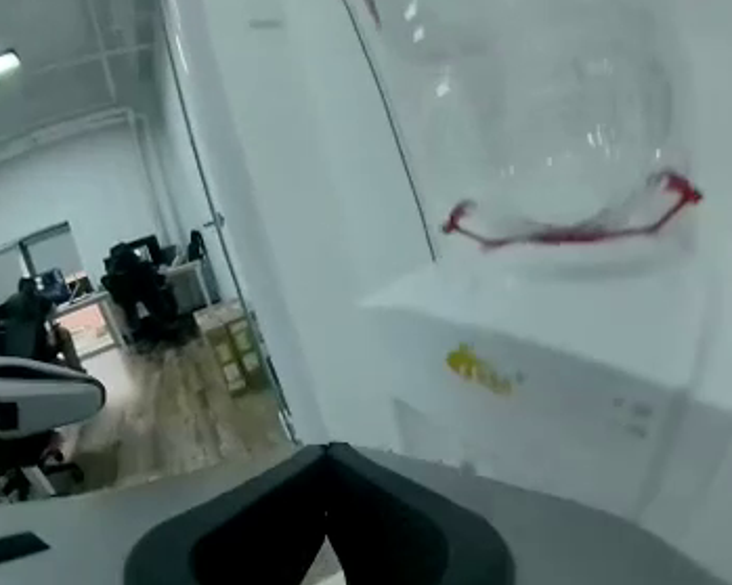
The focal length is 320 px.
Q1. Tell me the distance between the camera and pixel column 164, row 326. In m, please. No need to be exact. Leave out the unit.
A1. 2.9

Q2. camera to pixel column 267, row 36 distance pls
In m, please. No need to be exact. Leave out the unit.
A2. 0.6

Q3. Distance of pixel column 87, row 116 from the lens, in m? No need to be exact. Leave out the unit.
A3. 2.6

Q4. between pixel column 112, row 143 and the dispenser at column 577, row 363 which is further from camera
A4. pixel column 112, row 143

Q5. depth from camera for pixel column 70, row 445
In m, please. No need to be exact. Leave out the unit.
A5. 1.4

Q6. For this image, determine the depth of pixel column 110, row 261. In m, please. No need to be exact. Leave out the unit.
A6. 2.4

Q7. How far is the dispenser at column 577, row 363 away from pixel column 267, row 36, in m? No need to be exact. Leave out the unit.
A7. 0.9

